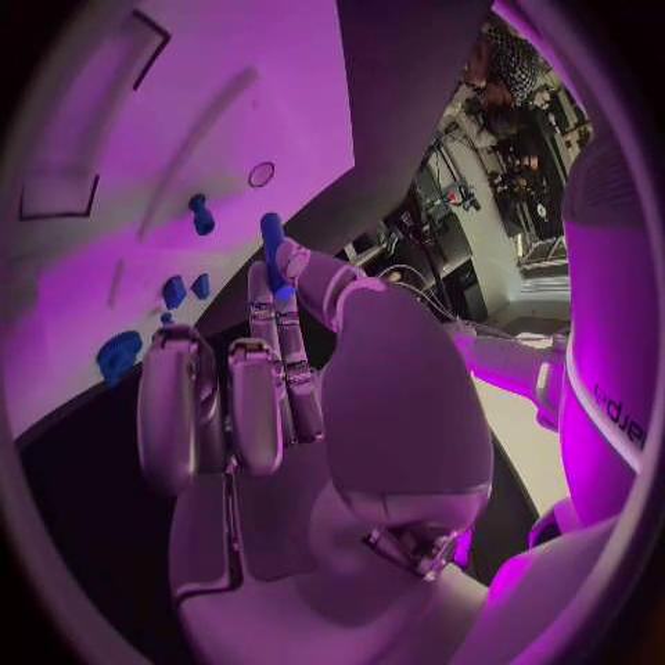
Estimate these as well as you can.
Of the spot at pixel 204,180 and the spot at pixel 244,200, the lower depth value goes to the spot at pixel 204,180.
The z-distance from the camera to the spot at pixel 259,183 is 12.9 centimeters.
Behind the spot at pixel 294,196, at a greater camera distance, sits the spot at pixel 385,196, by 20.3 centimeters.
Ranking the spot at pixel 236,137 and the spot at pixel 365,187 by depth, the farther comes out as the spot at pixel 365,187.
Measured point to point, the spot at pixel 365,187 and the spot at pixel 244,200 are 22.5 centimeters apart.
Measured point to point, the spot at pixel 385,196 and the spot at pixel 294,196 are 29.9 centimeters apart.
